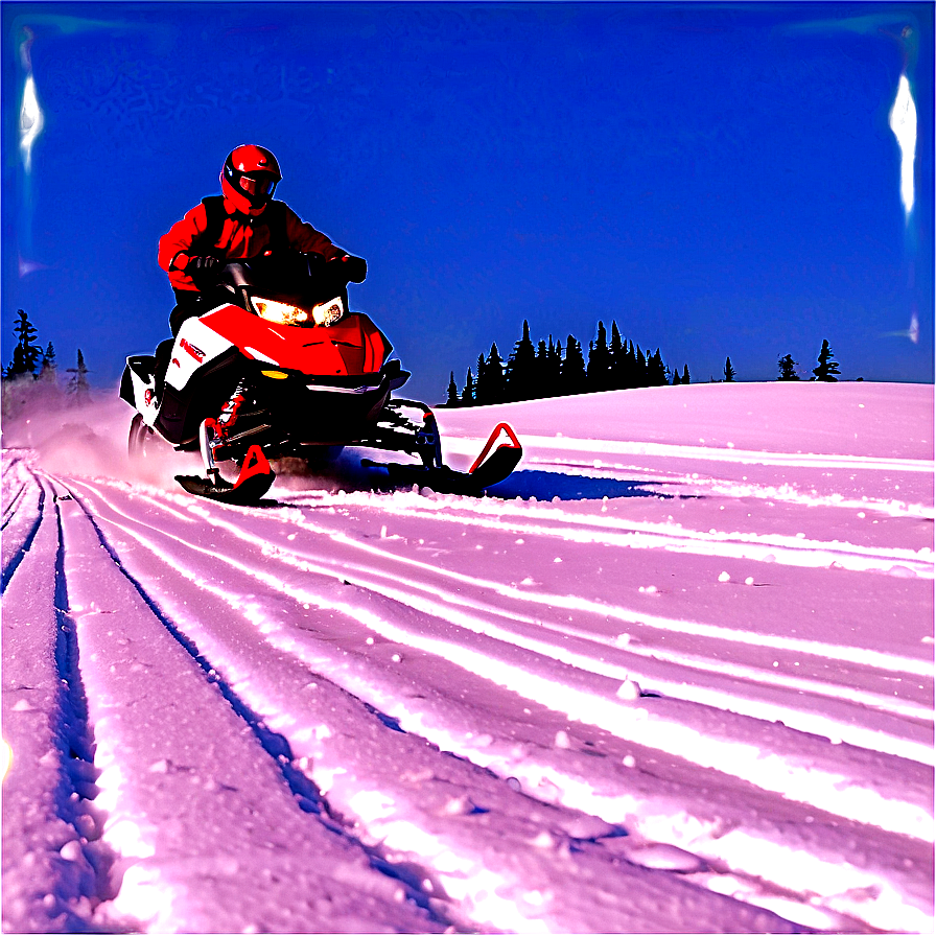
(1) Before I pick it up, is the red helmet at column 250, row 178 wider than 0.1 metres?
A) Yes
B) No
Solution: A
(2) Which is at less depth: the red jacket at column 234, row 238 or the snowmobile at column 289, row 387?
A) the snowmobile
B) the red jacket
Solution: A
